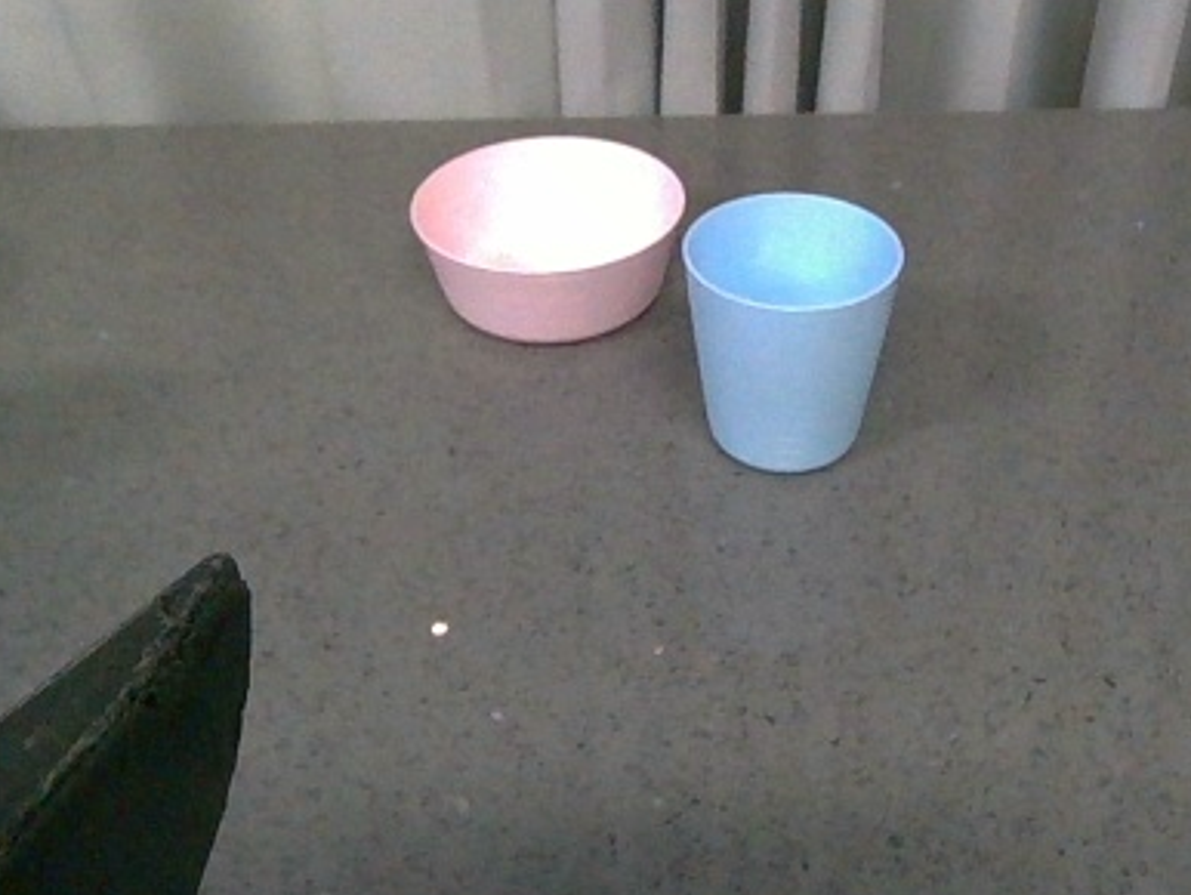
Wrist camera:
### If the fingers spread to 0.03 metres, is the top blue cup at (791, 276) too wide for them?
Yes

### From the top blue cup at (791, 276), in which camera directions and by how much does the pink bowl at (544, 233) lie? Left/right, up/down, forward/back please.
Left 0.105 metres; up 0.024 metres; forward 0.126 metres

